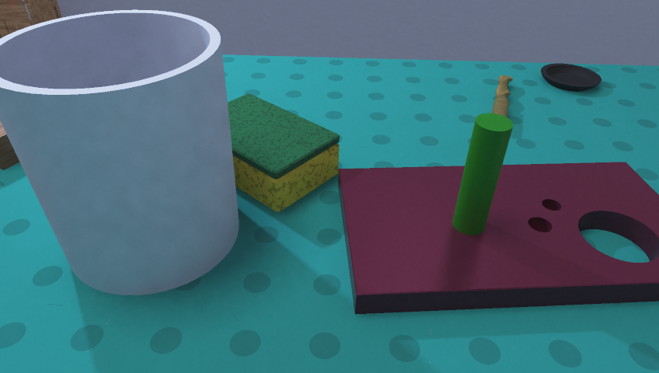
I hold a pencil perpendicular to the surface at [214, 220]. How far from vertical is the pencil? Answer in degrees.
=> 89
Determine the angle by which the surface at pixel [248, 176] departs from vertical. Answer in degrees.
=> 0
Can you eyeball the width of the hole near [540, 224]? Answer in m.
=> 0.013
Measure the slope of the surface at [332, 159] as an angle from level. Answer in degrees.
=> 90
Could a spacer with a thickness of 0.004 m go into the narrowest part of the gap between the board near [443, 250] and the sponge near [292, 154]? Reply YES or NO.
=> YES.
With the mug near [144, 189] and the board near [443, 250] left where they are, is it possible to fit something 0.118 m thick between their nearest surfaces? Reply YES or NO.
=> NO.
